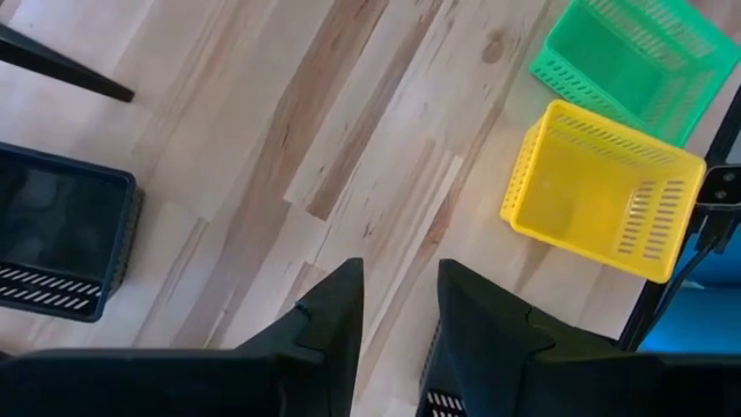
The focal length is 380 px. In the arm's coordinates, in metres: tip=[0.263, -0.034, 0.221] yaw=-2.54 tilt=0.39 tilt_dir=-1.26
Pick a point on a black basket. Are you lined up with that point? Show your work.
Black basket: at (71, 200)
Where the gripper would land: (354, 239)
Gap right in the picture ~ -0.242 m
Gap up in the picture ~ 0.035 m
Picture right, in the arm's axes = (cos(yaw), sin(yaw)) = (cos(-2.54), sin(-2.54)) = (-0.824, -0.566)
Picture up, in the arm's axes = (-sin(yaw), cos(yaw)) = (0.566, -0.824)
Move = gap right * picture right + gap up * picture up = -0.242 * (-0.824, -0.566) + 0.035 * (0.566, -0.824) = (0.219, 0.108) m
Target = tip + move = (0.263, -0.034) + (0.219, 0.108) = (0.482, 0.074) m
Distance to move = sqrt(0.219**2 + 0.108**2) = 0.244 m
Lined up (within 0.02 m)? 0.244 >= 0.02, so no
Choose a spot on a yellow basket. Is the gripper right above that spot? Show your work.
Yellow basket: at (603, 190)
Where the gripper would land: (354, 239)
Gap right in the picture ~ 0.250 m
Gap up in the picture ~ 0.047 m
Picture right, in the arm's axes = (cos(yaw), sin(yaw)) = (cos(-2.54), sin(-2.54)) = (-0.824, -0.566)
Picture up, in the arm's axes = (-sin(yaw), cos(yaw)) = (0.566, -0.824)
Move = gap right * picture right + gap up * picture up = 0.250 * (-0.824, -0.566) + 0.047 * (0.566, -0.824) = (-0.179, -0.180) m
Target = tip + move = (0.263, -0.034) + (-0.179, -0.180) = (0.084, -0.214) m
Distance to move = sqrt((-0.179)**2 + (-0.180)**2) = 0.254 m
Lined up (within 0.02 m)? 0.254 >= 0.02, so no
